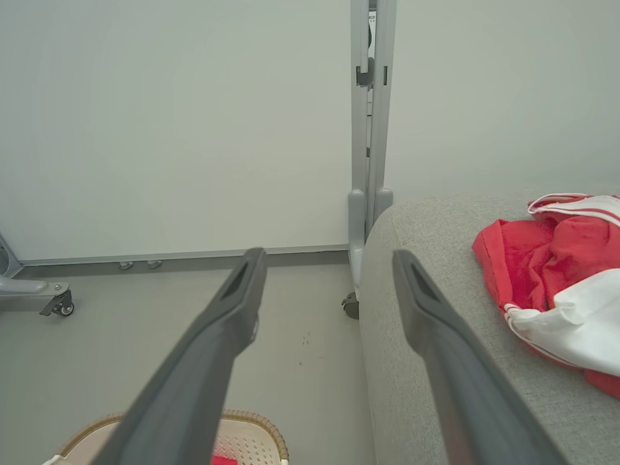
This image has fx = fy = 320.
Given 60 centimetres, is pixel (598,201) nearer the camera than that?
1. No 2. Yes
2
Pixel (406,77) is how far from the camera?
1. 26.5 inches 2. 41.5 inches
1
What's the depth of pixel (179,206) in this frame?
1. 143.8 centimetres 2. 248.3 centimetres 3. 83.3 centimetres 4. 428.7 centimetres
3
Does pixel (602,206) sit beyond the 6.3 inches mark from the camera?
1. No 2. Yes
2
